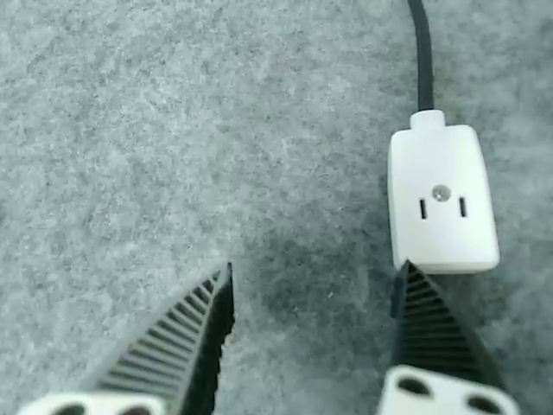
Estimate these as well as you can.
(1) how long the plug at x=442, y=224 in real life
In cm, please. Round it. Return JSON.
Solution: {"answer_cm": 6}
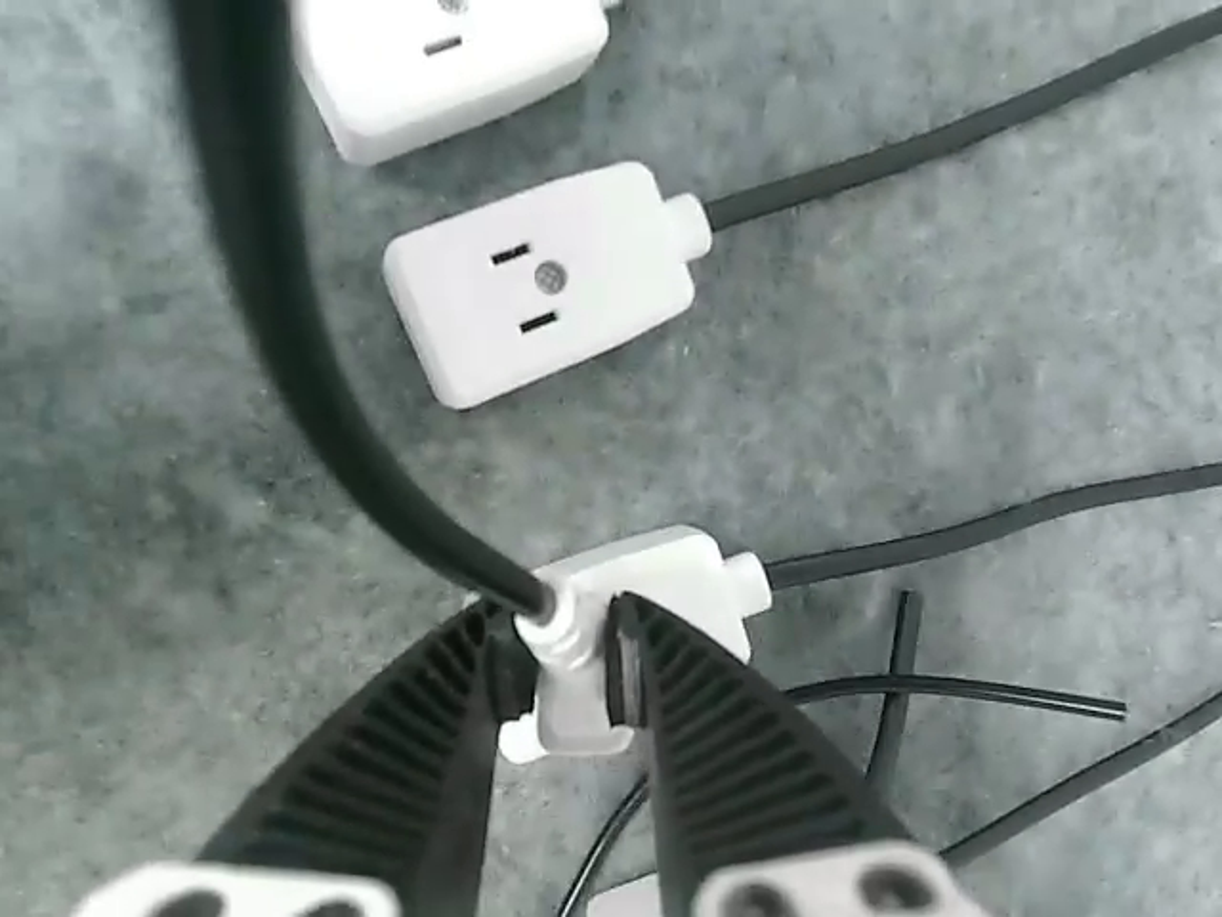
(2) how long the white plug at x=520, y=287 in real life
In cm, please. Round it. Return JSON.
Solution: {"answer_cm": 6}
